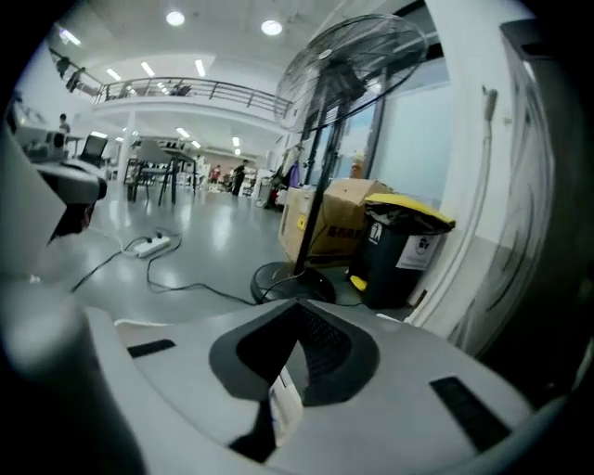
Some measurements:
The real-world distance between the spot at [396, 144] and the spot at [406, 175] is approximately 40.1 centimeters.
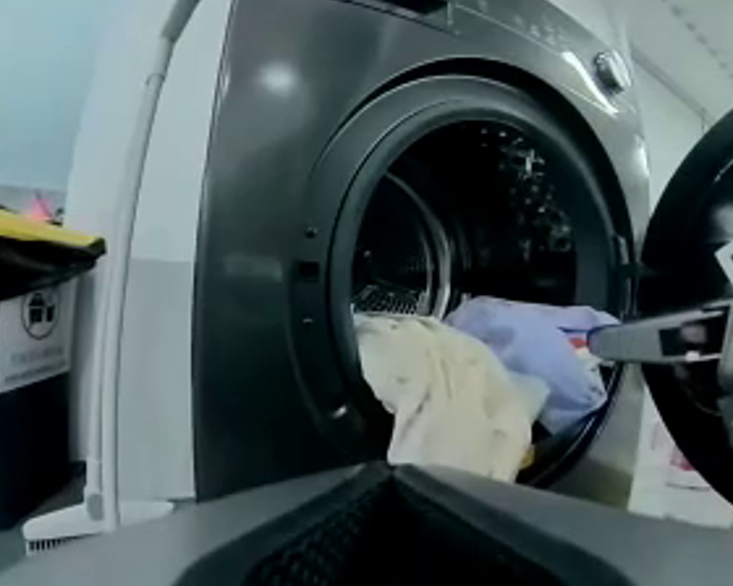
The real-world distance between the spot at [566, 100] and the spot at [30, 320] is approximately 91.9 centimeters.
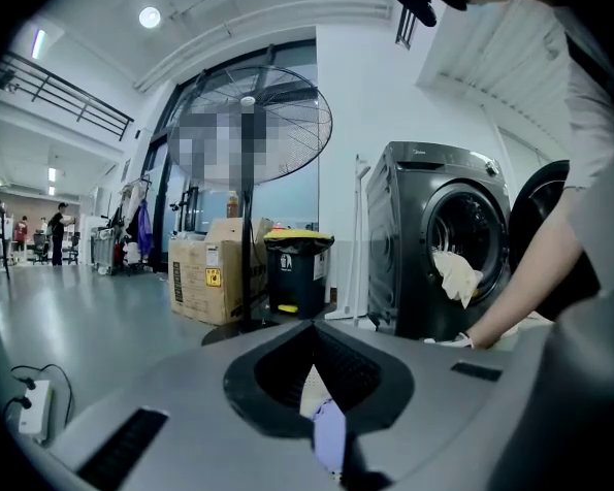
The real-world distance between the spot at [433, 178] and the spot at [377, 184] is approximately 29.0 centimeters.
